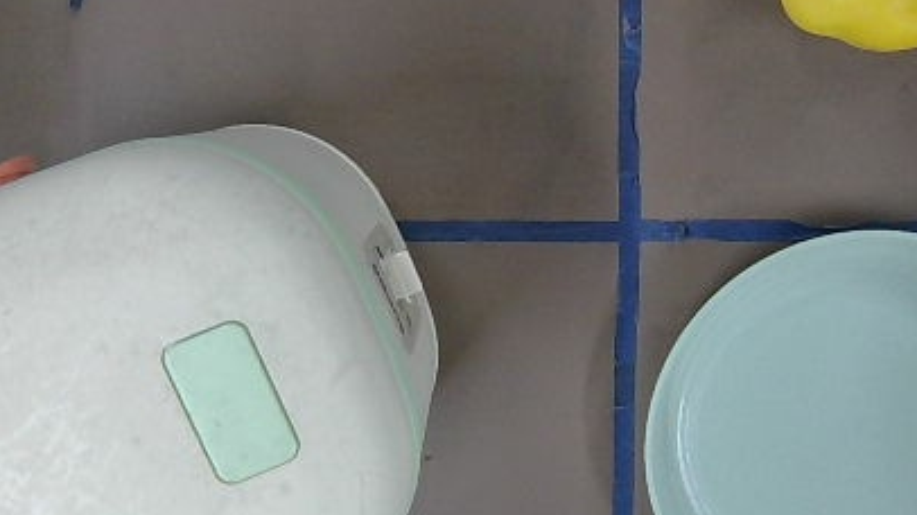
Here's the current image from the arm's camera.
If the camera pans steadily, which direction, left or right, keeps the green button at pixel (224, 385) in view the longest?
left
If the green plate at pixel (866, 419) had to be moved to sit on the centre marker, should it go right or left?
left
